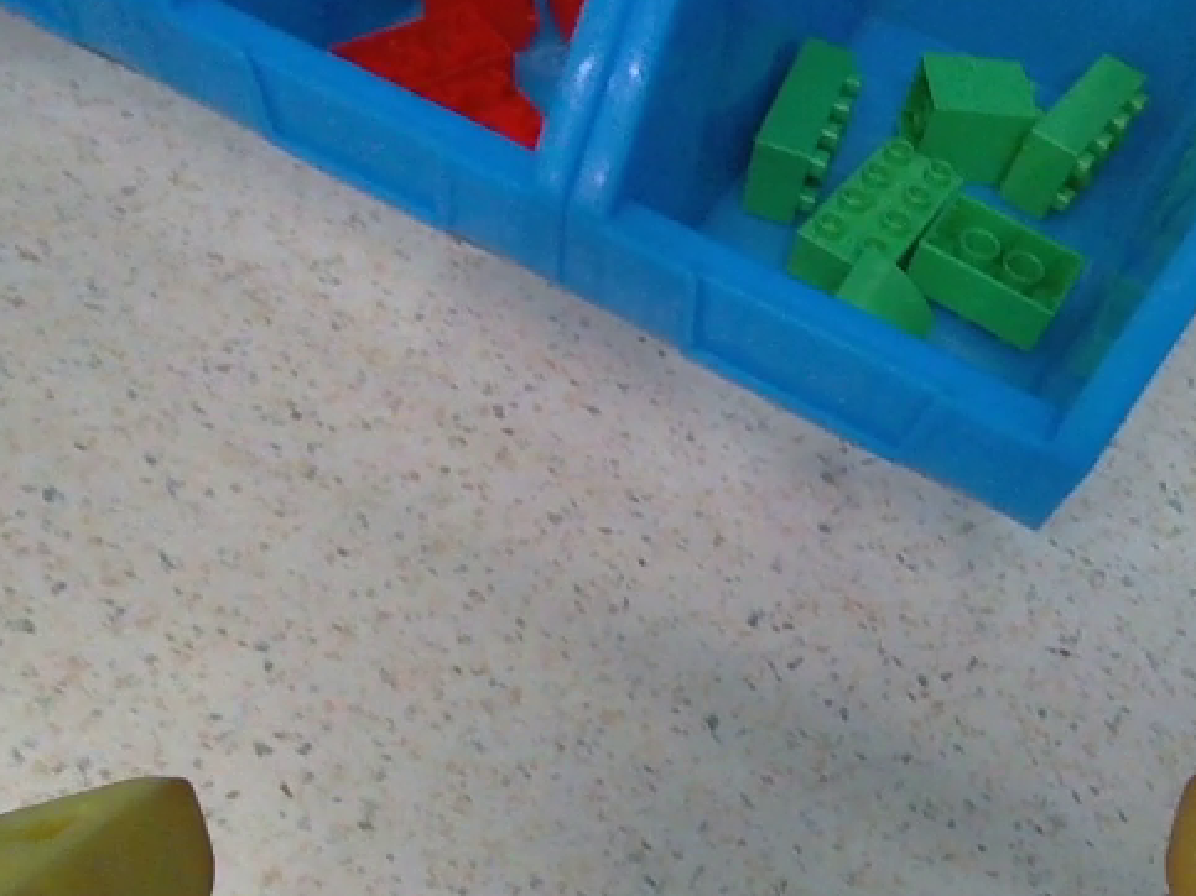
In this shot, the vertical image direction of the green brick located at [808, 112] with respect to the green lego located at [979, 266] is up.
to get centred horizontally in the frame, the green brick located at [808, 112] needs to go left.
